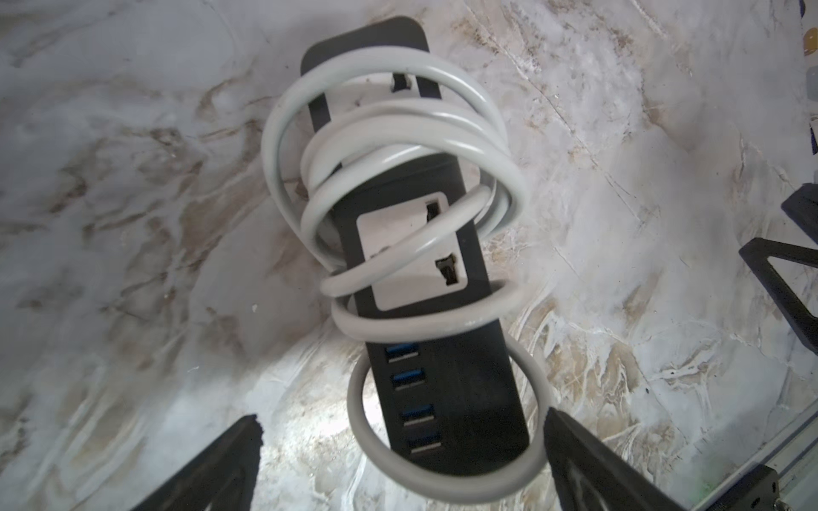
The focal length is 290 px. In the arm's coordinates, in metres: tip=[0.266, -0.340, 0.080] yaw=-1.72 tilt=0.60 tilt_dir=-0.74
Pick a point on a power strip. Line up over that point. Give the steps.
Power strip: pixel (469, 388)
Going straight down, the gripper lands at: (401, 423)
Gap right in the image ≈ 0.023 m
Gap up in the image ≈ 0.010 m
Image right, in the arm's axes = (cos(yaw), sin(yaw)) = (cos(-1.72), sin(-1.72)) = (-0.149, -0.989)
Image up, in the arm's axes = (-sin(yaw), cos(yaw)) = (0.989, -0.149)
Move = gap right × image right + gap up × image up = 0.023 × (-0.149, -0.989) + 0.010 × (0.989, -0.149) = (0.006, -0.024) m
Goal = tip + move = (0.266, -0.340) + (0.006, -0.024) = (0.272, -0.364) m
Length of the move = √(0.006² + (-0.024)²) = 0.025 m
Lined up before moving (within 0.02 m)? 0.025 ≥ 0.02, so no
